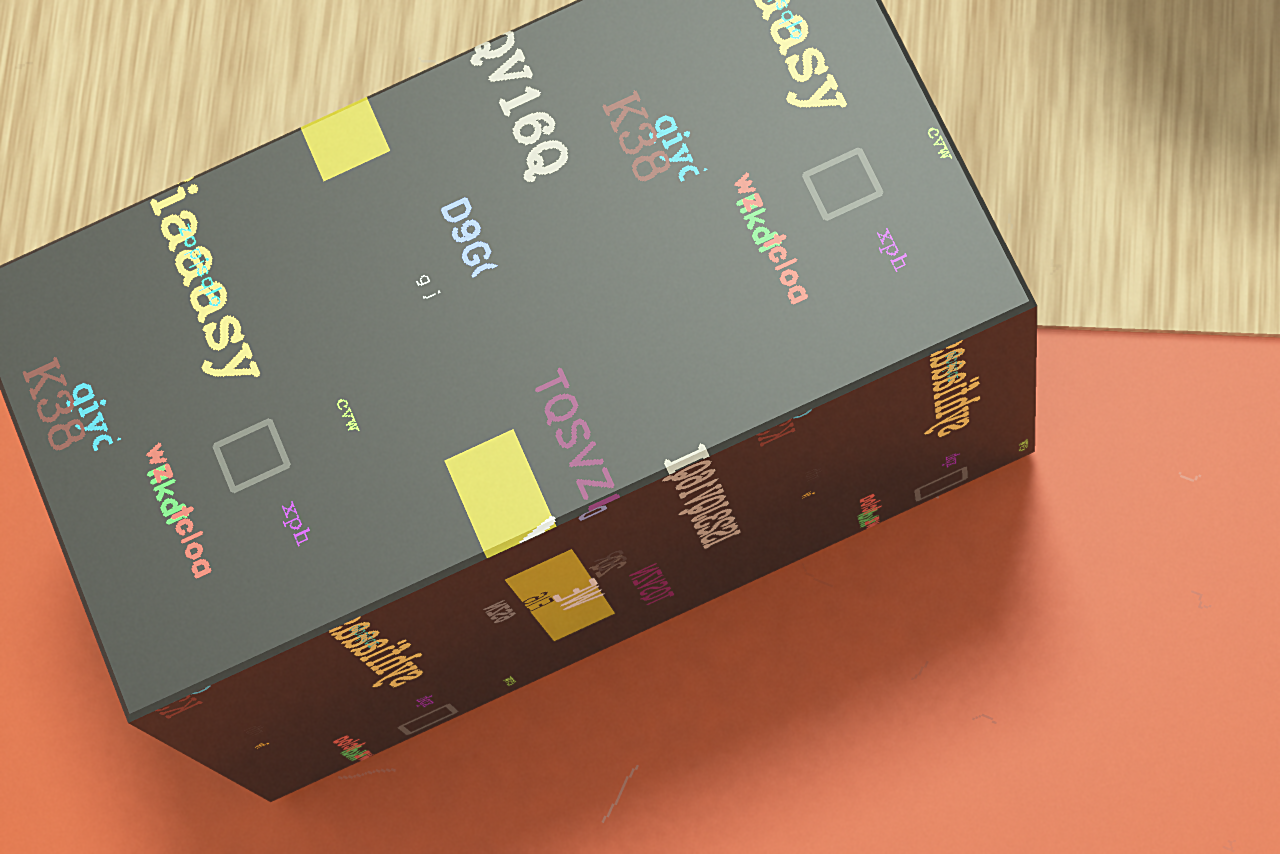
How far is the box located at <509, 369> from where the picture was taken, in cm?
38
Give the depth of the point at <279, 208> relative to the camera. Answer in cm.
39
How far is the point at <344, 97> from where the picture was taken, in cm?
47
How far into the scene is the point at <876, 429>, counting from the camera, in cm?
39
The point at <431, 815> is how far from the camera, in cm?
44
Tell me how far into the scene the point at <3, 254> sits, measured from the camera. Answer in cm.
47
